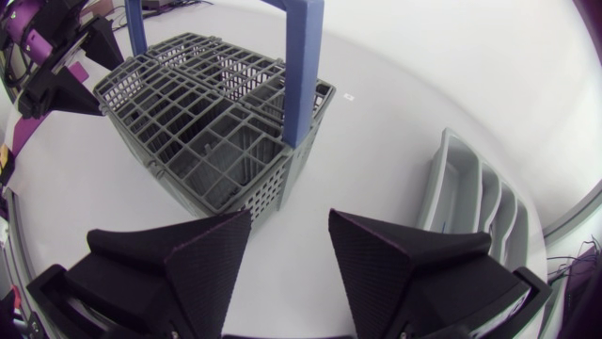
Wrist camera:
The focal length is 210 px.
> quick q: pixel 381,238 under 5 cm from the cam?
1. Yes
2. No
2.
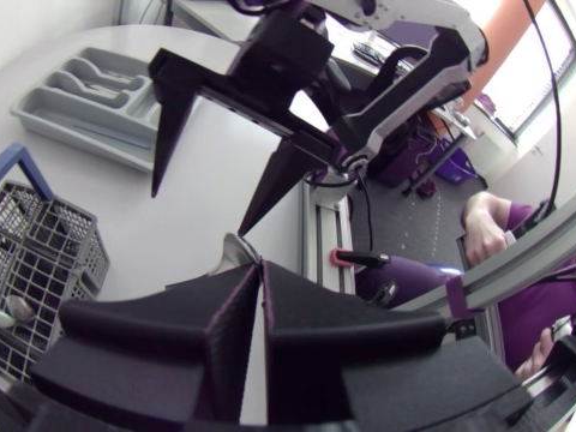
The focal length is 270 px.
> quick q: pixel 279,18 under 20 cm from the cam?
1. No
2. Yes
2.
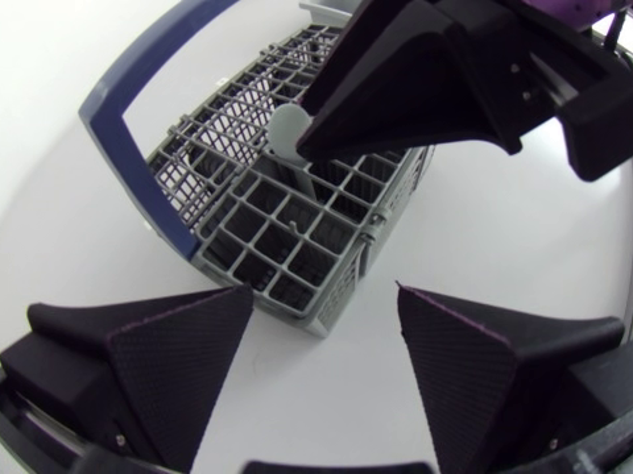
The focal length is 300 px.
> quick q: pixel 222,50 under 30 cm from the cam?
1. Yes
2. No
2.
